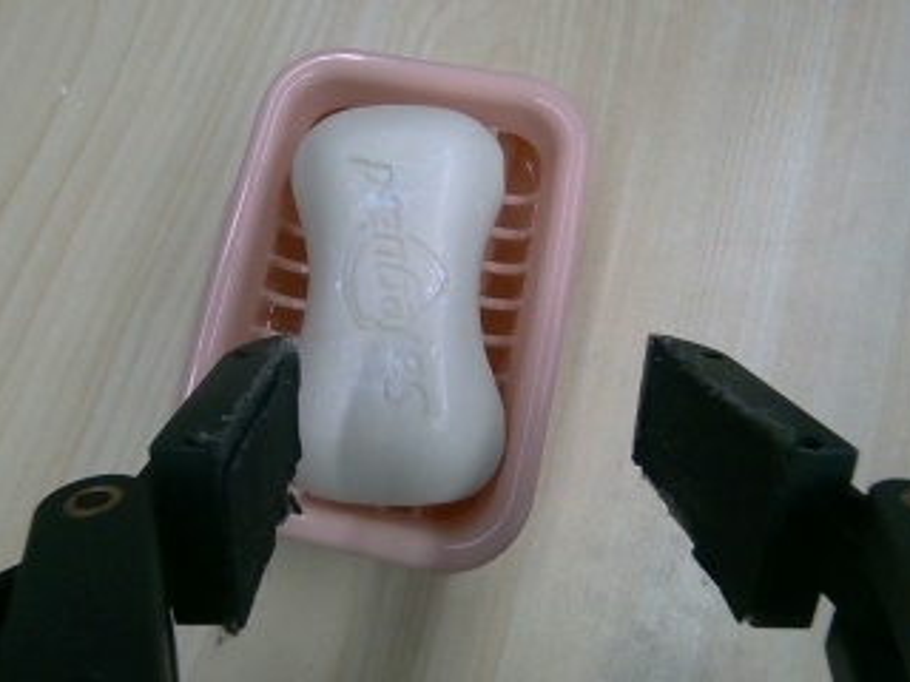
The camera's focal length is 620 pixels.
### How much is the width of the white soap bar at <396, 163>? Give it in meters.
Around 0.036 m, I'd say.

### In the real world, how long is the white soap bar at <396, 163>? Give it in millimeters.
Best guess, 89 mm.

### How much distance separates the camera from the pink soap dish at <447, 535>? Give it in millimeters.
The pink soap dish at <447, 535> sits about 136 mm away.

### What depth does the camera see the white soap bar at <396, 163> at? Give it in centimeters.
Maybe 13.5 cm.

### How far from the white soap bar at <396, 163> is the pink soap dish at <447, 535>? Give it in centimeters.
8.3 cm or so.

